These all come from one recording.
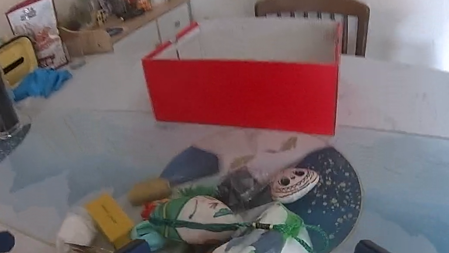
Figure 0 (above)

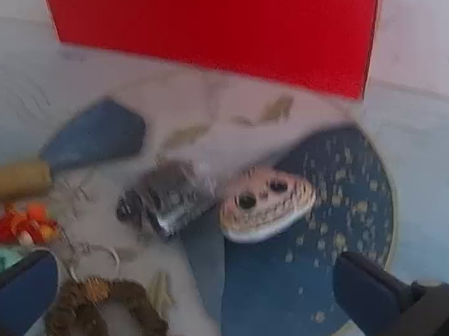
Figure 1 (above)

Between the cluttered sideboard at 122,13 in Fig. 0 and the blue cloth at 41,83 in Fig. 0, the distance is 59.9 centimetres.
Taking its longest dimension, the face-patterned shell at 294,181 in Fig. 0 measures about 5.4 centimetres.
